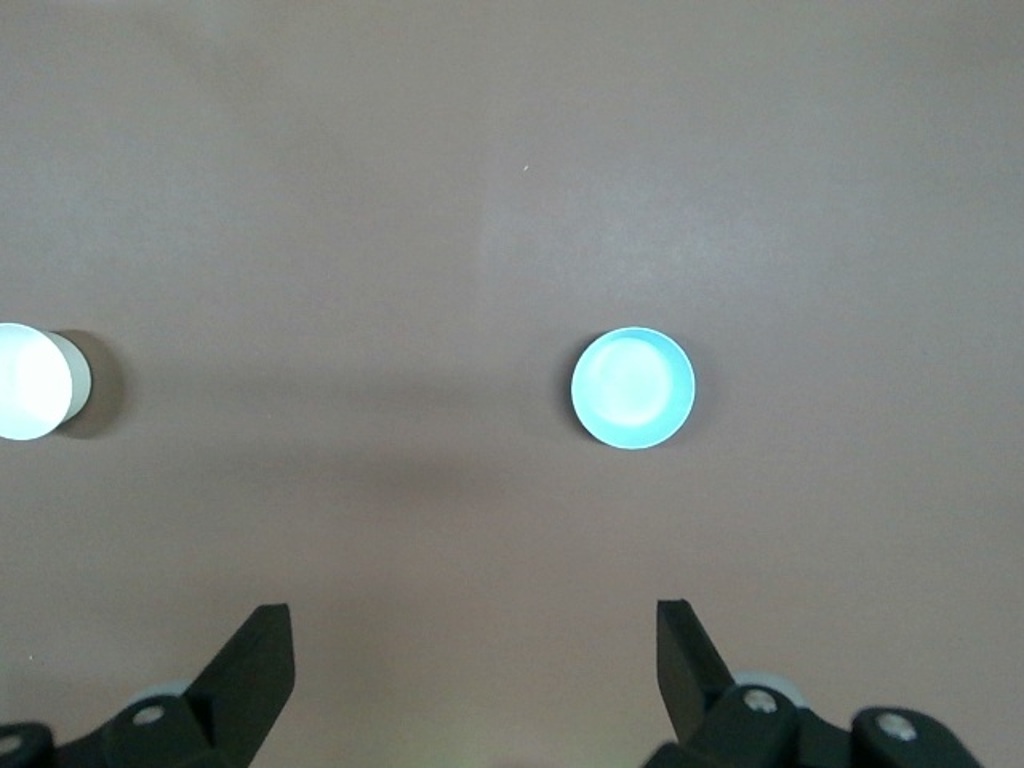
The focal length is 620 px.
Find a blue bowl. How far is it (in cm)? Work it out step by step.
Location: (636, 389)
Opposite edges: (570, 388), (695, 388)
Apparent size = 695 - 570 = 125 px
True size ≈ 12.3 cm
Distance from the camera = focal length * true size / apparent size = 620 * 12.3 / 125 = 61.0 cm
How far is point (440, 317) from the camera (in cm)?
63.7
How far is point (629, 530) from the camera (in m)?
0.659
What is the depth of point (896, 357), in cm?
62.4
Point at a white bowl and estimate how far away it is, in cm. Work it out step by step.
Location: (24, 383)
Opposite edges: (46, 332), (46, 434)
Apparent size = 434 - 332 = 102 px
True size ≈ 10.2 cm
Distance from the camera = focal length * true size / apparent size = 620 * 10.2 / 102 = 62.0 cm
